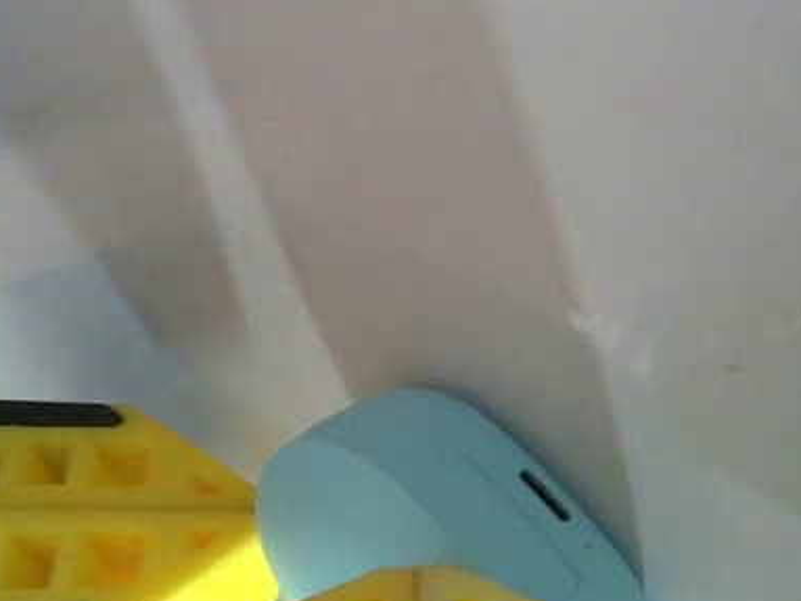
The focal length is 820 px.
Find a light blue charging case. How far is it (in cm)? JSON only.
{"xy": [408, 480], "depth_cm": 10.1}
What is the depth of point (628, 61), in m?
0.09
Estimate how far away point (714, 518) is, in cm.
10.0
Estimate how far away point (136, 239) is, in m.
0.17
